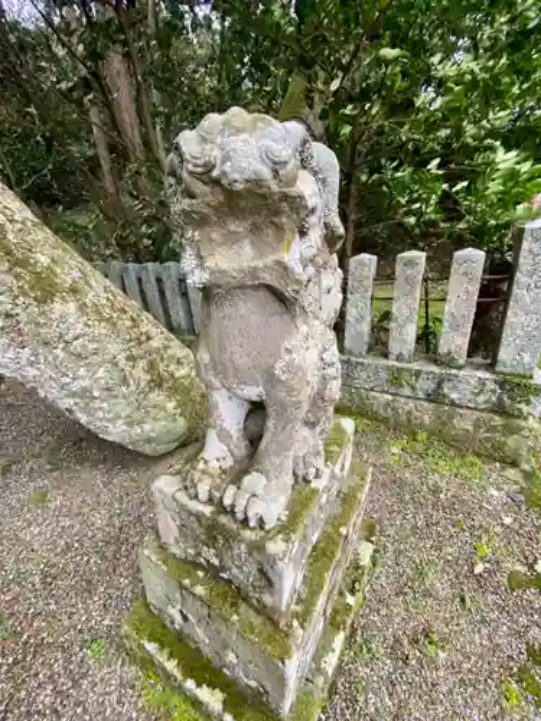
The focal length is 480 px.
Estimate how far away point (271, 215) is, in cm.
71.0
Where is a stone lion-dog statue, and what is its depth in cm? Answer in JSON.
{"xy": [261, 302], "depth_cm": 81.0}
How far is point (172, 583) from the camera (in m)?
1.003
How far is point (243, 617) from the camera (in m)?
0.912
